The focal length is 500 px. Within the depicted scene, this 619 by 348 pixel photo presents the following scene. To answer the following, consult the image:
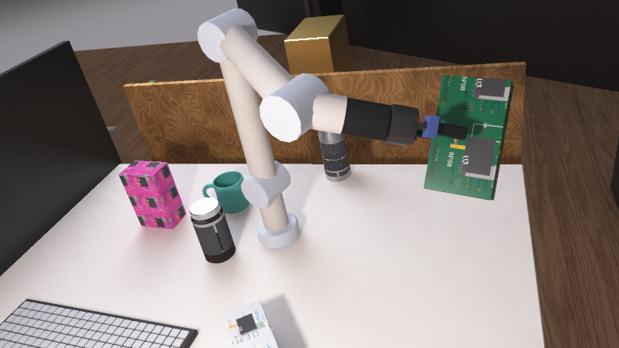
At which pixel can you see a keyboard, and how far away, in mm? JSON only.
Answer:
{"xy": [83, 336], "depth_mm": 974}

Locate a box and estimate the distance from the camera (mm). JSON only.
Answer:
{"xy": [483, 140], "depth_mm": 719}

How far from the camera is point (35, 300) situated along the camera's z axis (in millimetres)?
1094

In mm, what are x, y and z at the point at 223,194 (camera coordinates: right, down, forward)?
(-209, 49, 1231)

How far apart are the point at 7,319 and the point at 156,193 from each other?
15.34 inches

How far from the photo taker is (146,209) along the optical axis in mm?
1241

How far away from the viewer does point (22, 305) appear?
42.66 inches

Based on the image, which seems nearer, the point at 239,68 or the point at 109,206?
the point at 239,68

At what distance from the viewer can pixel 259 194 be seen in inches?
41.11

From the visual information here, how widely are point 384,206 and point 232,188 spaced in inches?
14.46

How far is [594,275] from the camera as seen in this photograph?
204.6cm

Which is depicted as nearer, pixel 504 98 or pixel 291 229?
pixel 504 98

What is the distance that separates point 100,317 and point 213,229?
275mm

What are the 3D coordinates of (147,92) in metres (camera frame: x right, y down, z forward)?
(-0.521, -0.262, 1.625)

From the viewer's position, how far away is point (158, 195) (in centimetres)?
119.5

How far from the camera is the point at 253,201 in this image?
1.071 m

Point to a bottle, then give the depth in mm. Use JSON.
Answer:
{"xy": [334, 156], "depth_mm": 1259}

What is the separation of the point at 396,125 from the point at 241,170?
0.796 metres

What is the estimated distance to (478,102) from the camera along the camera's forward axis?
0.724 m
